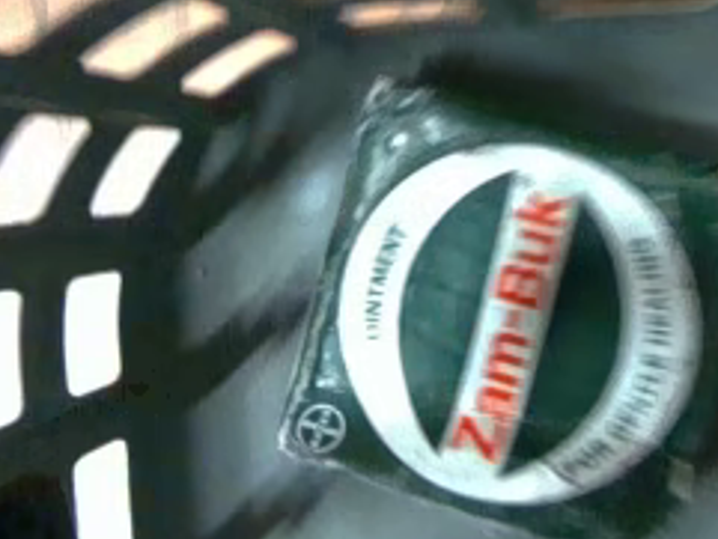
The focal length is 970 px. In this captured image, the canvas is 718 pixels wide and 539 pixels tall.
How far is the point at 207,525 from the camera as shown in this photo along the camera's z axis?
0.197 meters

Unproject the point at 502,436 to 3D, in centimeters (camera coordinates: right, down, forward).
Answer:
(2.3, 2.6, 15.3)

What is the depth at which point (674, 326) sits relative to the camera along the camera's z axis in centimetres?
14.6

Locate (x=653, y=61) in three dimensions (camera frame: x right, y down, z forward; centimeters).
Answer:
(5.1, -3.6, 15.9)

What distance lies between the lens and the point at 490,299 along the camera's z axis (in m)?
0.152

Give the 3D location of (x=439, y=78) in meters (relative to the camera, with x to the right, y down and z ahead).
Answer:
(0.014, -0.034, 0.171)

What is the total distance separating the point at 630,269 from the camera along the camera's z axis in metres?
0.146

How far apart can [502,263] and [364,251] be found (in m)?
0.023

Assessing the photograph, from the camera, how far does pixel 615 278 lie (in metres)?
0.147

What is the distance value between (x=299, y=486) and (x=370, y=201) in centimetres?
6.3

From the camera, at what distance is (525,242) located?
15.0 centimetres

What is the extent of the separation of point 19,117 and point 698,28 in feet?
0.348

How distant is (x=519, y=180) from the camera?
150mm

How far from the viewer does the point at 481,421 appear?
0.153 metres

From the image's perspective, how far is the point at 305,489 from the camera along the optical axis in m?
0.192
